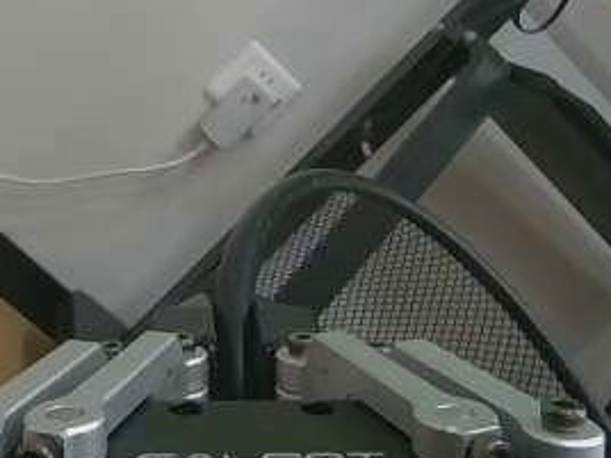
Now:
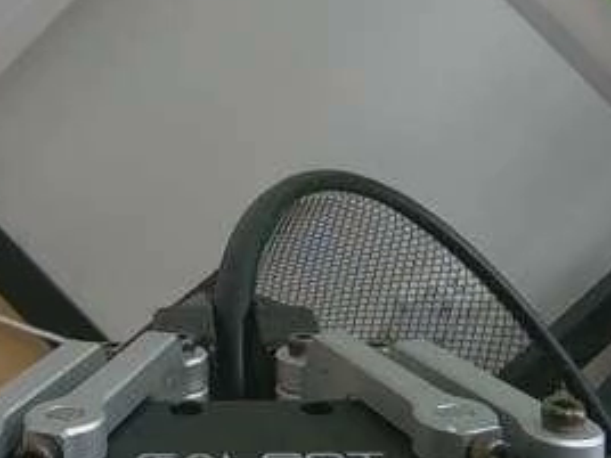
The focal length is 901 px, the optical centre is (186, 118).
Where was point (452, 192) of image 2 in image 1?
out of view
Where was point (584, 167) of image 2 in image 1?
out of view
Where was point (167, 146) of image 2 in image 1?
out of view
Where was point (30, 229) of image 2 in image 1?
out of view
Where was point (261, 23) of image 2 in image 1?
out of view
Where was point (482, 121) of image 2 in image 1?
out of view
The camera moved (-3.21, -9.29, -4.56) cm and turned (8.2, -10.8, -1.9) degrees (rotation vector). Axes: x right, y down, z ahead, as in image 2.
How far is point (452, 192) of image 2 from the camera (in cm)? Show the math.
Match in image 1: out of view, so can't triangulate
Depth by eye ≈ 106.4 cm
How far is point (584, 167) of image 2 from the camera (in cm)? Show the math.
Match in image 1: out of view, so can't triangulate
Depth by eye ≈ 104.9 cm
